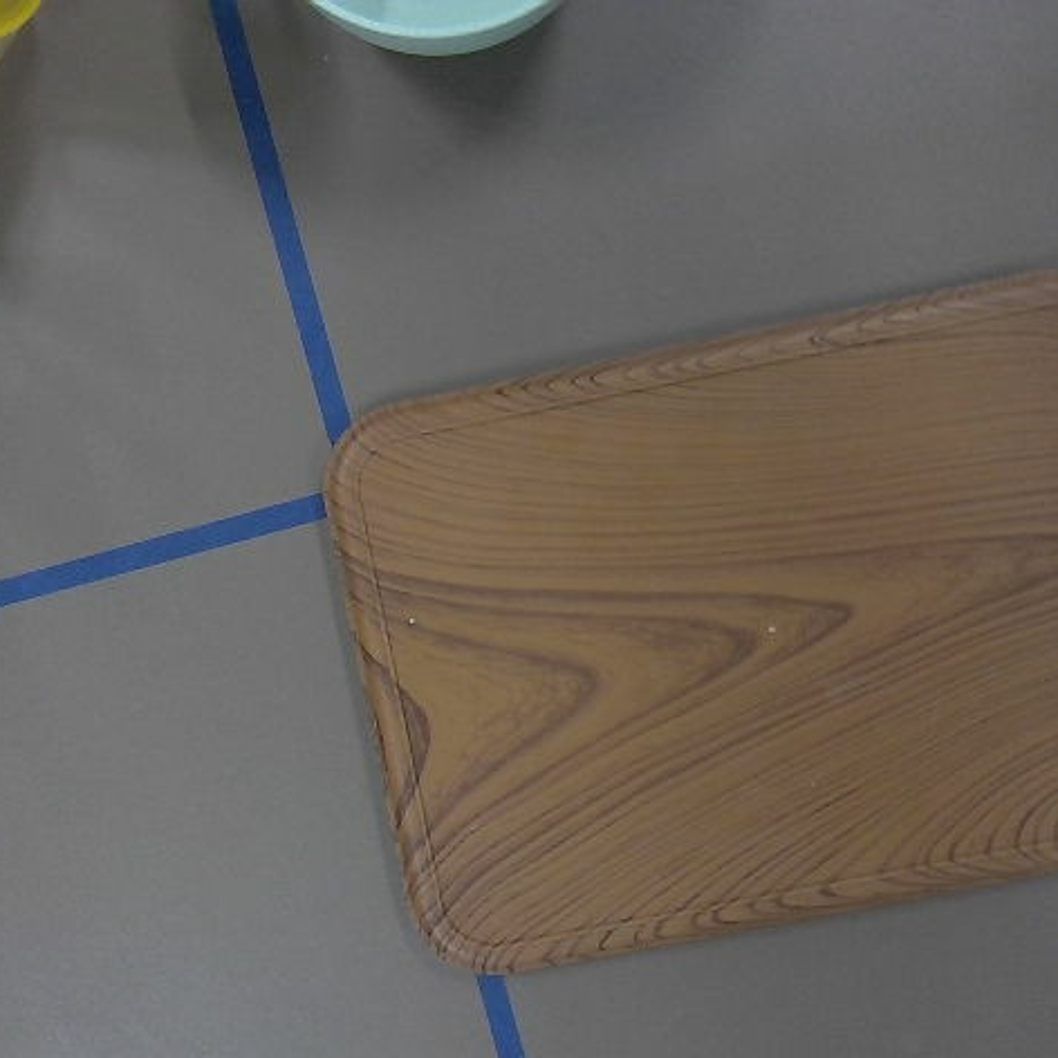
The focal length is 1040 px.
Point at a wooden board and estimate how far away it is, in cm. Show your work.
Position in the image: (792, 622)
Edges: (717, 343), (829, 910)
Span in the image = √((829 - 717)² + (910 - 343)²) = 578 px
Real span ≈ 20.9 cm
Depth = focal length × real span / span in the image = 1040 × 20.9 / 578 = 37.6 cm
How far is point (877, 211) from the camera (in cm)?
38.6
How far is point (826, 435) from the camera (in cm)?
37.3
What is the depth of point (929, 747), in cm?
37.1
